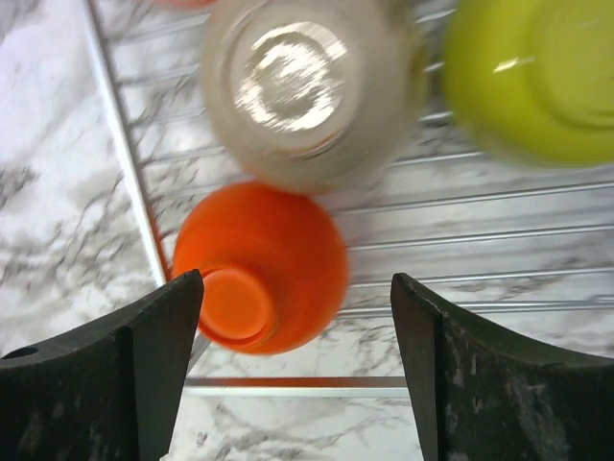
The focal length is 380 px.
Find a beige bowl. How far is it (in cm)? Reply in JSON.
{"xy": [307, 91], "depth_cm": 14.4}
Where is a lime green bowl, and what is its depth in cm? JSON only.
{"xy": [532, 78], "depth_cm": 13.9}
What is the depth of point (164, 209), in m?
0.296
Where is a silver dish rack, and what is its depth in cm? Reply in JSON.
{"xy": [480, 198], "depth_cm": 24.8}
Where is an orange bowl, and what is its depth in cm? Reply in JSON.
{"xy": [264, 264], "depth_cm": 18.1}
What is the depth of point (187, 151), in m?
0.276
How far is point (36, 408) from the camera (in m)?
0.062
